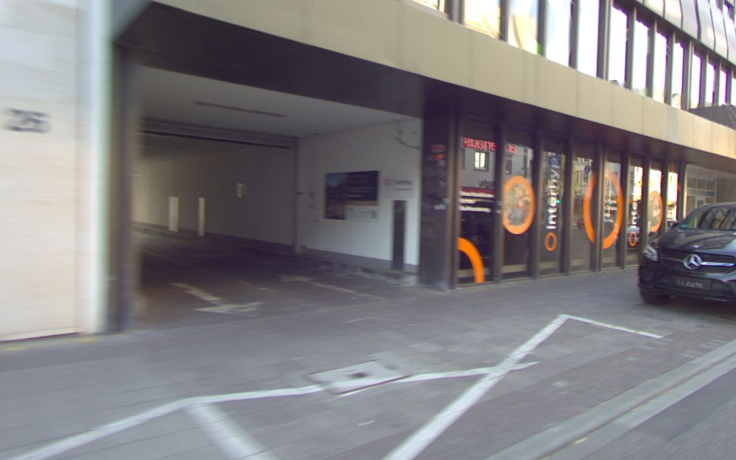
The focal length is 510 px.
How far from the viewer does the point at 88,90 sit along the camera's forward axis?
5.33 m

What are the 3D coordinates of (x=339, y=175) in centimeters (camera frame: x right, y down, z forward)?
(-61, -117, 1134)

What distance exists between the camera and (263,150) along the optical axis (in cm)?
1430

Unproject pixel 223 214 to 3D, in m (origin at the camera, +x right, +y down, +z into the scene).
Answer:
(-4.57, -0.49, 16.55)

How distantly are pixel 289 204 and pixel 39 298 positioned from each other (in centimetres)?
813

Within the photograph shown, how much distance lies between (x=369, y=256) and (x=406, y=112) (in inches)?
114

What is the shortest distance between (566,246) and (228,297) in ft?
24.3

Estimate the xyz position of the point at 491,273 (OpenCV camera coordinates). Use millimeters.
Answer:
(2375, 801, 9714)

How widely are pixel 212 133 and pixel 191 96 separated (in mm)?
2957

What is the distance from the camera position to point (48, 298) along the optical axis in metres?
5.28

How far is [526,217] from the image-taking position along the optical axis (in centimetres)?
1016

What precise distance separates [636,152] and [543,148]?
353cm

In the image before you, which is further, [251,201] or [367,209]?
[251,201]

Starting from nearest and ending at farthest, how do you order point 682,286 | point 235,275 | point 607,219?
point 682,286 → point 235,275 → point 607,219

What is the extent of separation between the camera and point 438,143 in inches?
349

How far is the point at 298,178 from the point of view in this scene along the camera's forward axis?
40.9 feet

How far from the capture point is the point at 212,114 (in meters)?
10.1

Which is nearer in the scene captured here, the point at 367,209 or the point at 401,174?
the point at 401,174

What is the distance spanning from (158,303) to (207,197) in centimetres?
1098

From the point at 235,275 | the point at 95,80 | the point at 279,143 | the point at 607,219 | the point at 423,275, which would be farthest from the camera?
the point at 607,219

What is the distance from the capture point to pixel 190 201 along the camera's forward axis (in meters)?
19.0

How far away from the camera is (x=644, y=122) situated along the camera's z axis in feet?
32.1

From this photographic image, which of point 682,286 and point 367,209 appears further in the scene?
point 367,209
